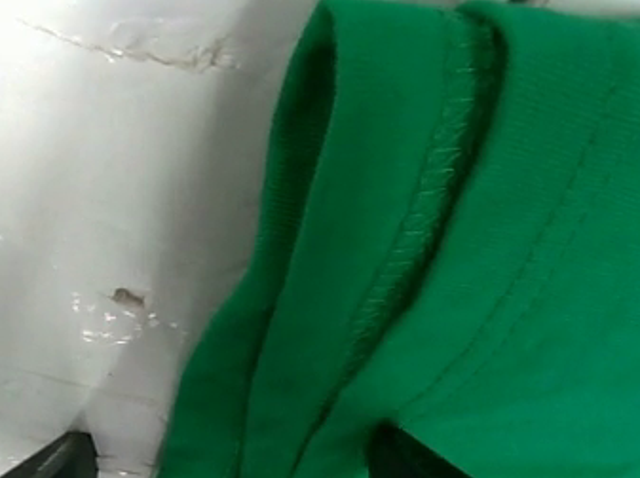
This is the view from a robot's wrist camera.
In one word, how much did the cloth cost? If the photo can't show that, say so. Unknown
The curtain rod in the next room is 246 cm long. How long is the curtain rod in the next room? 246 cm
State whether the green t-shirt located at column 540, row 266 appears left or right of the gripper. Right
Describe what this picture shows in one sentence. A folded piece of green cloth with stitched seams lies on a worn, whitish surface, with dark gripper tips at the bottom edge.
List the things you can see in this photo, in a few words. Green fabric, scuffed white surface, dark gripper tips
